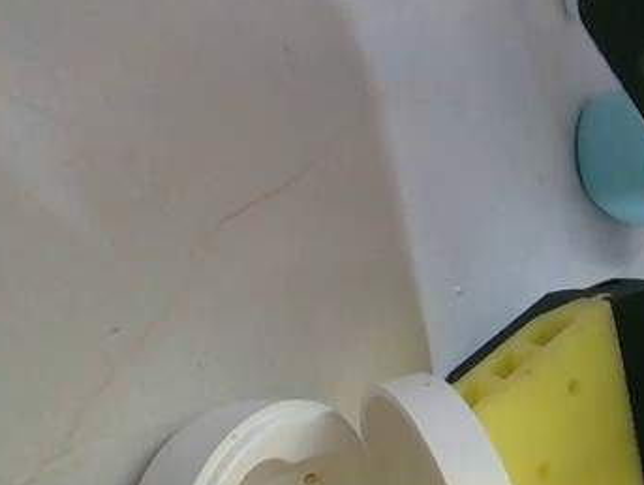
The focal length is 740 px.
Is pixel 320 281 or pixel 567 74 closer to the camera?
pixel 320 281

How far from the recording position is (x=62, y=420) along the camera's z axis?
0.313 feet

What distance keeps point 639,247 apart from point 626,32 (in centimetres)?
15.5

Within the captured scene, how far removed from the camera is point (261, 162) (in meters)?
0.124

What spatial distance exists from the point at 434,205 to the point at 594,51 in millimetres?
109

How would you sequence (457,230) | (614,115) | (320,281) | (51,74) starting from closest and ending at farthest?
(51,74)
(320,281)
(457,230)
(614,115)

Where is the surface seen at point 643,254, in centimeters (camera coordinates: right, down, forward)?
(11.7, 0.4, 26.1)

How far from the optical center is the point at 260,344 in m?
0.121

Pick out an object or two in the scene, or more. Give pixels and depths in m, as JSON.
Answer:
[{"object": "pale blue case", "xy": [629, 172], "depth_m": 0.208}]

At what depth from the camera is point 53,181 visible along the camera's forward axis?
9.7cm

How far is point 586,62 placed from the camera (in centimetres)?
22.9

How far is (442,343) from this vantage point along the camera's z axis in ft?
0.528

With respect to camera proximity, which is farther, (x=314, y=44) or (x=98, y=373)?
(x=314, y=44)

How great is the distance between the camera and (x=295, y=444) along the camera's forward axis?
0.106 metres

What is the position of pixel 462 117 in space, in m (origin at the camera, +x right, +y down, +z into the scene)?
(0.033, -0.029, 0.172)

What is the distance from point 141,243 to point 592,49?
180 millimetres

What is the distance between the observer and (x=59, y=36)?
0.325 ft

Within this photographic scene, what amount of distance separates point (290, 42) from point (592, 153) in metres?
0.119
